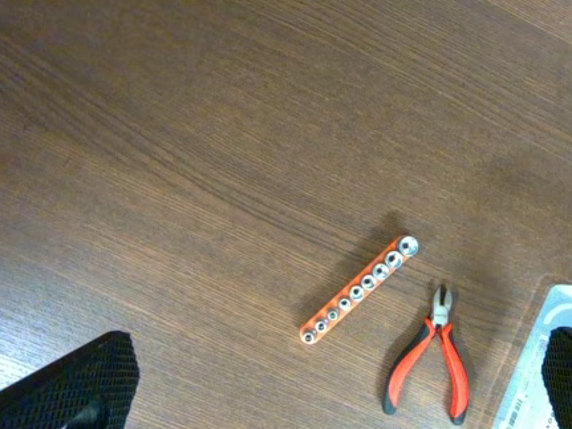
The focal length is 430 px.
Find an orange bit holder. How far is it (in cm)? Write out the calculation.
Location: (311, 334)
Edge pixels: (303, 339), (414, 237)
Span in pixels = sqrt((414 - 303)**2 + (339 - 237)**2) = 151 px
True span ~ 12.2 cm
Depth = focal length * true span / span in pixels = 430 * 12.2 / 151 = 34.7 cm
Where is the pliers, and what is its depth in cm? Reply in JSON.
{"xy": [438, 326], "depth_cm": 35.8}
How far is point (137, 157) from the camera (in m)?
0.357
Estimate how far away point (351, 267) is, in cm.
36.3
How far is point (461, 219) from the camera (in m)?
0.376
